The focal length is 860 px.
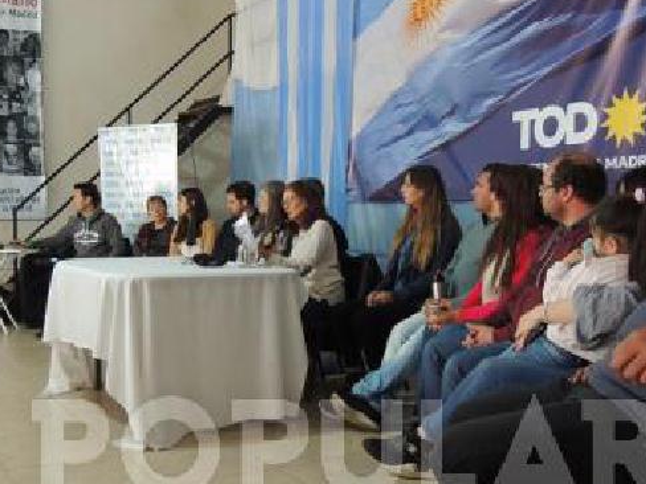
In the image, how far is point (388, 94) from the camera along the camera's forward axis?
4.90 metres

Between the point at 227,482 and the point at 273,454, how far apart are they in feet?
1.20

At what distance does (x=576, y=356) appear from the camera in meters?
2.48

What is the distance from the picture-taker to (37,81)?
7320mm

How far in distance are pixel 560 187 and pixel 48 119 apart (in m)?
5.58

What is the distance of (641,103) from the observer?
330 cm

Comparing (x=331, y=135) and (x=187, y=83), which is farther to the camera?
(x=187, y=83)

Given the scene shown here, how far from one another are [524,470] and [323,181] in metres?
3.72

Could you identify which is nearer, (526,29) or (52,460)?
(52,460)

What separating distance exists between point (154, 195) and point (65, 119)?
179 cm

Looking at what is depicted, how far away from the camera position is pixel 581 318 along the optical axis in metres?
2.34

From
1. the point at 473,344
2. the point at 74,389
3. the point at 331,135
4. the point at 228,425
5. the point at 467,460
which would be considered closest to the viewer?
the point at 467,460

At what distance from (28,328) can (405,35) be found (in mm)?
3750

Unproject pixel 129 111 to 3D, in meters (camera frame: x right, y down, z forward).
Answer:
(-1.73, -1.17, 7.63)

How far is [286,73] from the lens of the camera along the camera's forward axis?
590 cm

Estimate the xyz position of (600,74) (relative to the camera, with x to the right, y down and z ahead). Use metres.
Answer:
(1.09, -0.66, 3.50)

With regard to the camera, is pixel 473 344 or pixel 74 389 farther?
pixel 74 389

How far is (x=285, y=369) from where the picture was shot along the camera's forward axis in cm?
360

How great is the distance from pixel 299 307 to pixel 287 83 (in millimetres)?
2642

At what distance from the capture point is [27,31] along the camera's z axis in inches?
286

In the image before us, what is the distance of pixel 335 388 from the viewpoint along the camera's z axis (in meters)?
4.30

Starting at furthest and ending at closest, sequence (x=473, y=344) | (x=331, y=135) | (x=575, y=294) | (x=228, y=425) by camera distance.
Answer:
(x=331, y=135) → (x=228, y=425) → (x=473, y=344) → (x=575, y=294)

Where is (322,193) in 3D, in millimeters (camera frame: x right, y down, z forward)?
(-5, -247, 4438)
